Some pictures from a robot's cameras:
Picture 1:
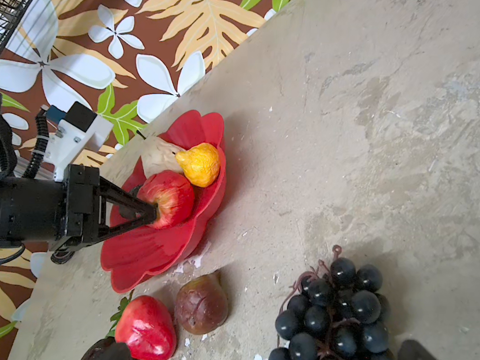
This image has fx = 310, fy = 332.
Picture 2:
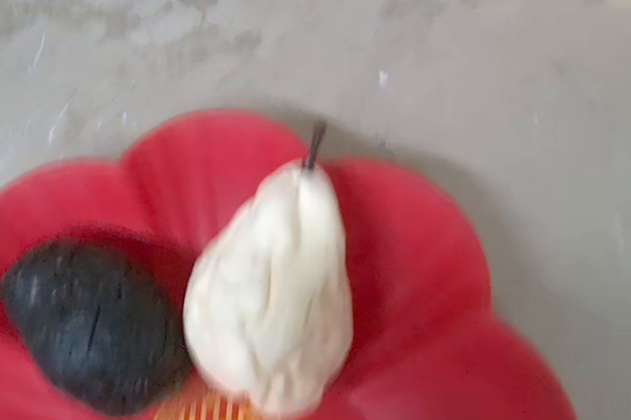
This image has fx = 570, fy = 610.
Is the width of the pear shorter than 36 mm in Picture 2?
no
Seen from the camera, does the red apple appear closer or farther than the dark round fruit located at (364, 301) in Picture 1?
farther
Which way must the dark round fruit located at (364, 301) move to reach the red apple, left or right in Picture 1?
left
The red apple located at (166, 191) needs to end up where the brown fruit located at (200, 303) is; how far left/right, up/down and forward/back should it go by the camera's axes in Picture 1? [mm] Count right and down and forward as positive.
(+61, +96, -97)
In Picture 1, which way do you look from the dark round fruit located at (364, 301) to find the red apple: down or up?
up
